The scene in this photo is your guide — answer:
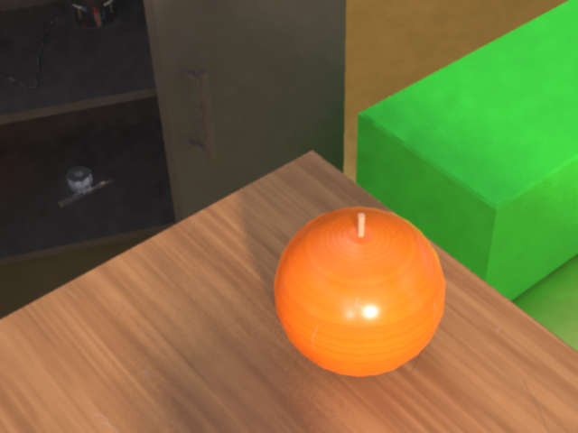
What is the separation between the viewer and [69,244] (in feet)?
4.967

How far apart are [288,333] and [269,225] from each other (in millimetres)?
94

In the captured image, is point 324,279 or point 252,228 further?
point 252,228

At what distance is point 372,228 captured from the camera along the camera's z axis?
1.249 feet

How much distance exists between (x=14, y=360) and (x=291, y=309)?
126 mm

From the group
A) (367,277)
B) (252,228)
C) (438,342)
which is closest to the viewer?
(367,277)

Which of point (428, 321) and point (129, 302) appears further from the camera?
point (129, 302)

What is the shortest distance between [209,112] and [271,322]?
0.700 m

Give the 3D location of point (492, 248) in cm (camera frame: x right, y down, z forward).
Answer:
(26.5, 4.2, 129.0)

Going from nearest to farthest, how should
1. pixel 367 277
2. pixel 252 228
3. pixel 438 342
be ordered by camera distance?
pixel 367 277
pixel 438 342
pixel 252 228

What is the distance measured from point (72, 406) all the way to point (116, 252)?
3.713 ft

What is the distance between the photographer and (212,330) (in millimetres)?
428

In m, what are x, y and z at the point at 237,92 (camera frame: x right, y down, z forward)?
(-0.062, -0.151, 1.205)

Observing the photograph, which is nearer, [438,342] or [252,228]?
[438,342]

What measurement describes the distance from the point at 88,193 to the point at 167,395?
1223mm

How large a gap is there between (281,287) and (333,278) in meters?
0.026

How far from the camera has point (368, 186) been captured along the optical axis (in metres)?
1.457

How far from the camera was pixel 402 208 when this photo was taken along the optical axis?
141.1 centimetres

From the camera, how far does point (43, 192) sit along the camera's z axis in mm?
1601

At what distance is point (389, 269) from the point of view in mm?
370

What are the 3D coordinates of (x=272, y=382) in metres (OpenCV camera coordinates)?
(-0.007, 0.069, 0.407)

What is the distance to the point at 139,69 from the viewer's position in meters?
1.395

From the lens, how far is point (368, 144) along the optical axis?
4.611 ft
